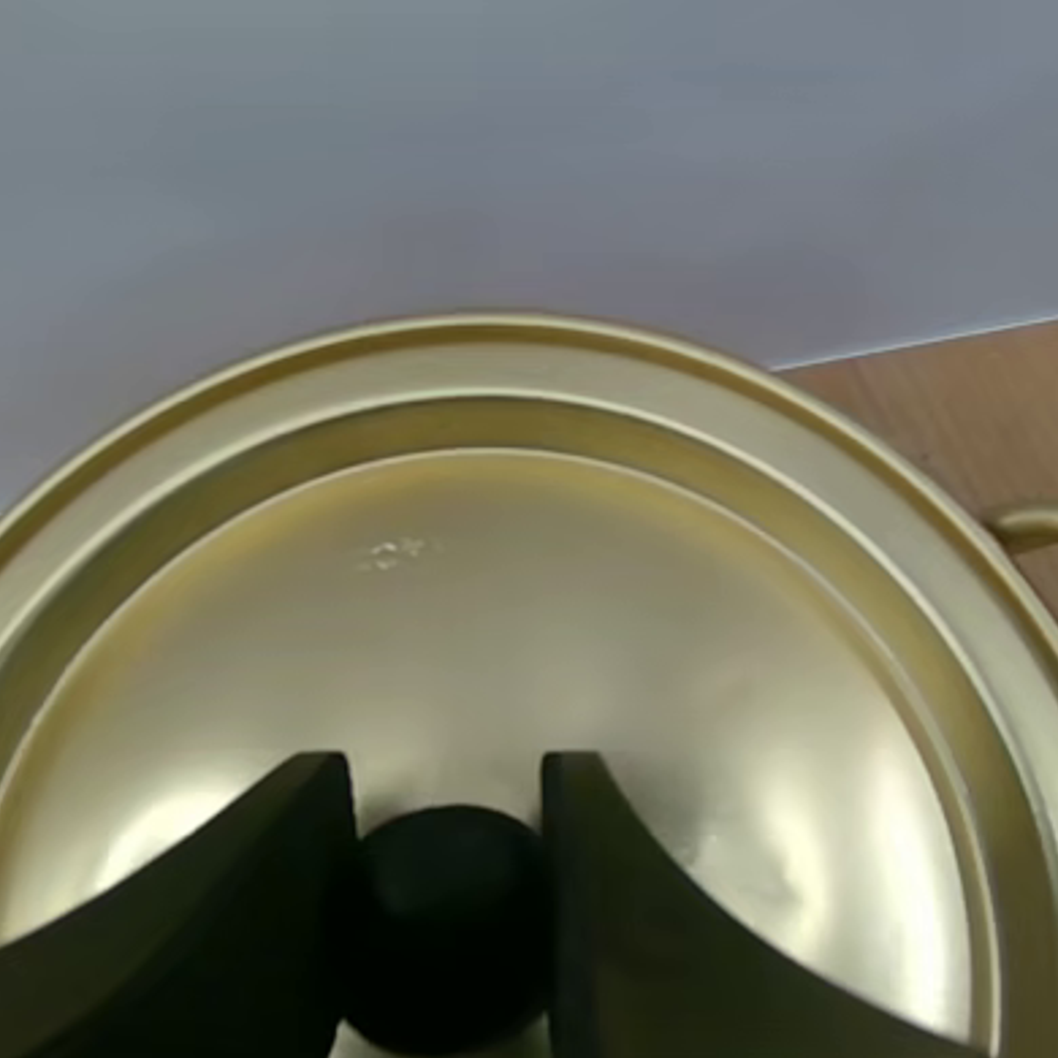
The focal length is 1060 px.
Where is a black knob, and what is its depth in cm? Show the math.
Position in the image: (446, 939)
Opposite edges: (448, 807), (448, 1053)
Size in the image = 1053 - 807 = 246 px
Real size: about 2.6 cm
Depth = focal length * real size / size in the image = 1060 * 2.6 / 246 = 11.2 cm
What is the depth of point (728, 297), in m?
0.221
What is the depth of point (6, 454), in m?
0.217
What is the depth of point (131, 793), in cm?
14.6
